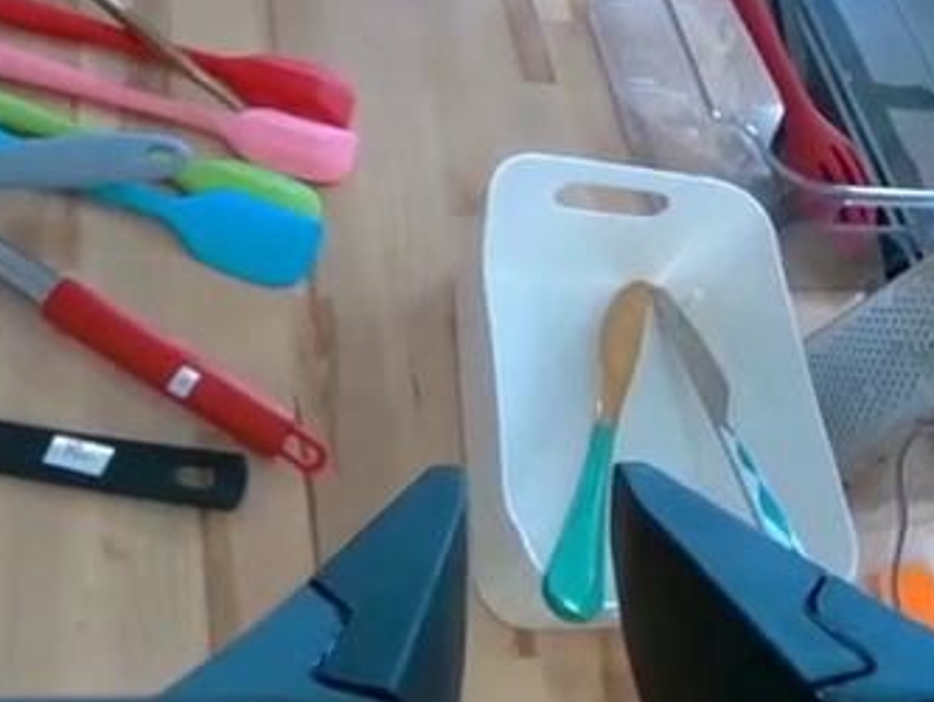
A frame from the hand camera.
(1) If I want to set a napkin beside the red utensil located at (279, 82) on the side away from the small white label located at (77, 456), which side of the red utensil located at (279, 82) is that in the image, right or left?
Solution: right
(2) If the arm must grab whichever item is horizontally nearer the left edge of the image, which does it take, the small white label located at (77, 456) or the red utensil located at (279, 82)?
Solution: the small white label
